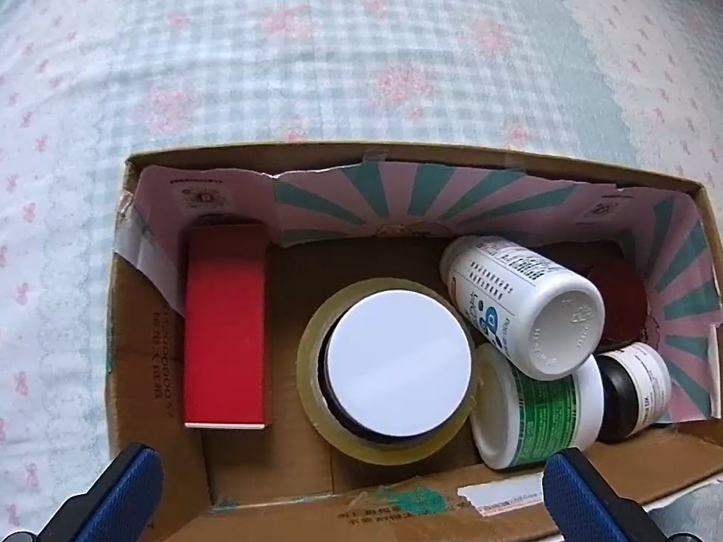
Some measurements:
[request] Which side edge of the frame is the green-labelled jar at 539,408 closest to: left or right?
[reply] Right.
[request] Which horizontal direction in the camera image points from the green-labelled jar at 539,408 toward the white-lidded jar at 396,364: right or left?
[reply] Left.
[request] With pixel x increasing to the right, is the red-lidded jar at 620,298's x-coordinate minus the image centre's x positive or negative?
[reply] Positive.
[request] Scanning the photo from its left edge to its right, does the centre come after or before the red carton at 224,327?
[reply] After.
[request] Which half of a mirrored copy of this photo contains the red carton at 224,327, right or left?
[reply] Right.
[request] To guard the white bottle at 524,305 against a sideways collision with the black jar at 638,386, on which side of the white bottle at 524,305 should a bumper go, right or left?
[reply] Right.
